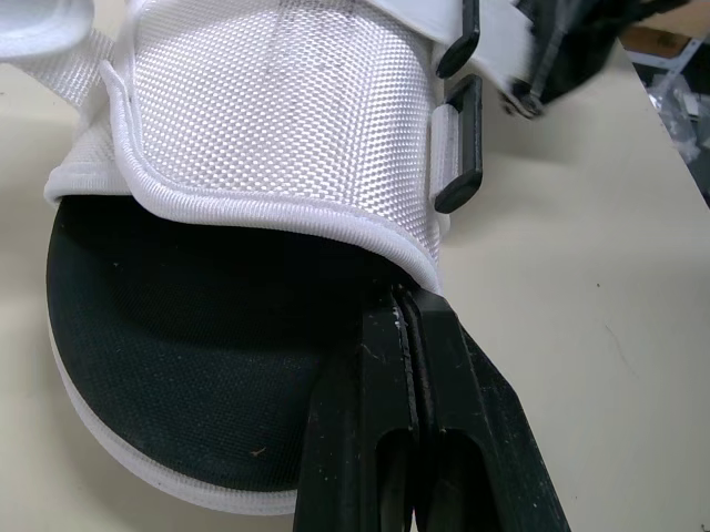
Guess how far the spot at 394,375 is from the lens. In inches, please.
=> I'd say 2.5 inches.
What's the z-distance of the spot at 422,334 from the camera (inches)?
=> 2.8 inches.
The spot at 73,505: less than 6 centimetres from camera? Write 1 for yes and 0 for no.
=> 0
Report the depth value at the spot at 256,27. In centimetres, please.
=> 9.8 centimetres, roughly.
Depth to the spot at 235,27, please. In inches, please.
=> Roughly 3.9 inches.
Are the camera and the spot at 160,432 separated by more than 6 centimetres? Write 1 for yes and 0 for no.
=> 1
